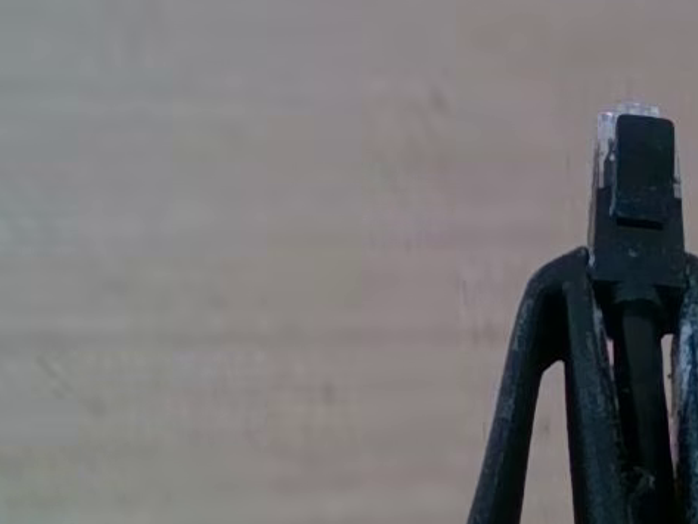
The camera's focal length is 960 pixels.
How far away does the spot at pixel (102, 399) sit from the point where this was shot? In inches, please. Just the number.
7.6

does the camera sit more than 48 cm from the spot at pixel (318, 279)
no

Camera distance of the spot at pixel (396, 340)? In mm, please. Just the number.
203

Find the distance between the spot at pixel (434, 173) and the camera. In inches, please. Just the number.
8.8

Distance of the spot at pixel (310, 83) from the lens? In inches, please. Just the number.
9.1

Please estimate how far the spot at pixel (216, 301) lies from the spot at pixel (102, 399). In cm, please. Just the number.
2.8

